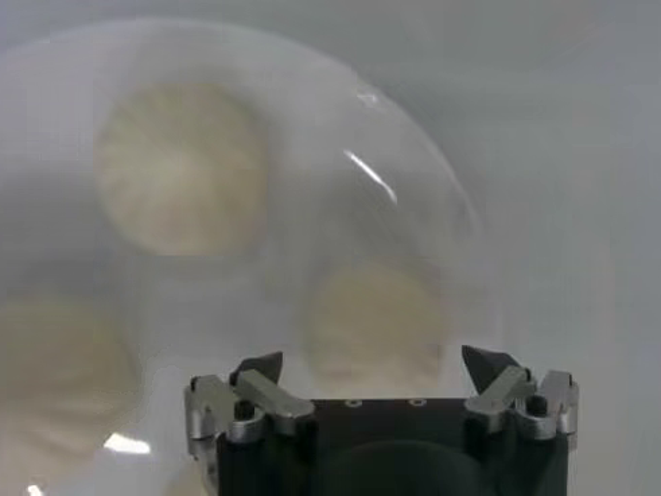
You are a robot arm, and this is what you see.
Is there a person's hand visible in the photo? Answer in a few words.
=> No, there isn't.
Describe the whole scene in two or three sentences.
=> A black and silver robot gripper is at the bottom of a blurry view looking down on a pale surface. Beneath it are several cream-coloured, roundish objects on what looks like a large, shiny, clear or whitish plate or dish. The background is plain and light grey.
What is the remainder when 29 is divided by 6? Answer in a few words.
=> The remainder is 5.
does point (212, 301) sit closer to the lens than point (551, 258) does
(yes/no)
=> yes
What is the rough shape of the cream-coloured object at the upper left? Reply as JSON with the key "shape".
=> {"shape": "round"}
